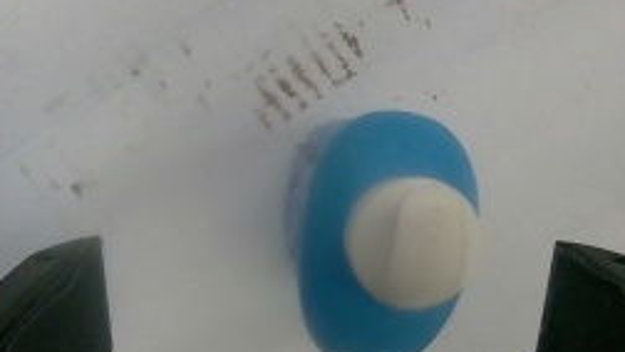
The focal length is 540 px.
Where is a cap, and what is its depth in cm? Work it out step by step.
Pixel: (412, 241)
Edge pixels: (345, 244), (474, 244)
Size in the image = 474 - 345 = 129 px
Physical size ≈ 3.0 cm
Distance = focal length × physical size / size in the image = 540 × 3.0 / 129 = 12.6 cm
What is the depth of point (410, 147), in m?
0.154
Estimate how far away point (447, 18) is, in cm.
30.6
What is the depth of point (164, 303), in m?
0.328
